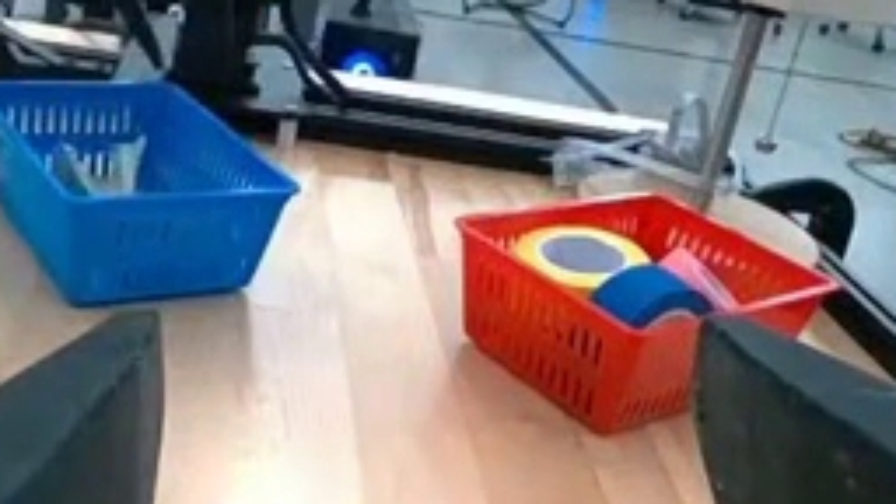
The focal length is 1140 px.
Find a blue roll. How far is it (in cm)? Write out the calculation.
Position in the image: (645, 295)
Opposite edges: (601, 304), (690, 288)
Apparent size = sqrt((690 - 601)^2 + (304 - 288)^2) = 90 px
Physical size: about 3.7 cm
Distance from the camera = focal length * physical size / apparent size = 1140 * 3.7 / 90 = 46.9 cm
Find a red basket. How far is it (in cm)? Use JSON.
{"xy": [607, 369], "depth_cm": 45.5}
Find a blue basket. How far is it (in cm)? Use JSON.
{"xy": [173, 239], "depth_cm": 50.2}
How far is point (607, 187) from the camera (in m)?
0.69
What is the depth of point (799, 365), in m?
0.09
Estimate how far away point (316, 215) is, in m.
0.63
